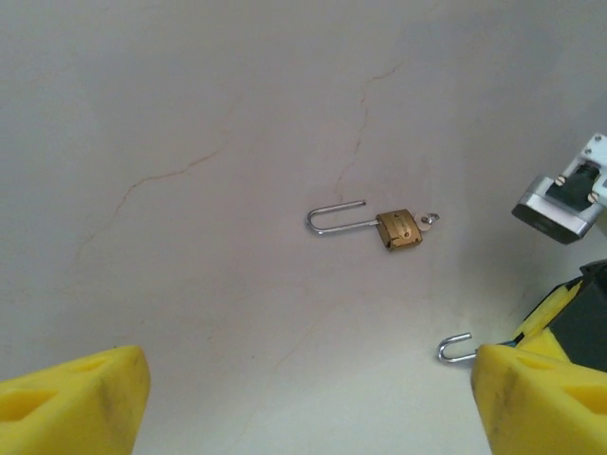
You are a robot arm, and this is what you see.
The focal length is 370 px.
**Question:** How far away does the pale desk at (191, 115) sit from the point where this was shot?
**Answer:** Somewhere near 319 mm.

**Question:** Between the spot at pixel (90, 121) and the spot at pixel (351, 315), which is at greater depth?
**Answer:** The spot at pixel (90, 121) is further away.

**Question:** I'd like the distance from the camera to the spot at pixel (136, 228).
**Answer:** 260 mm or so.

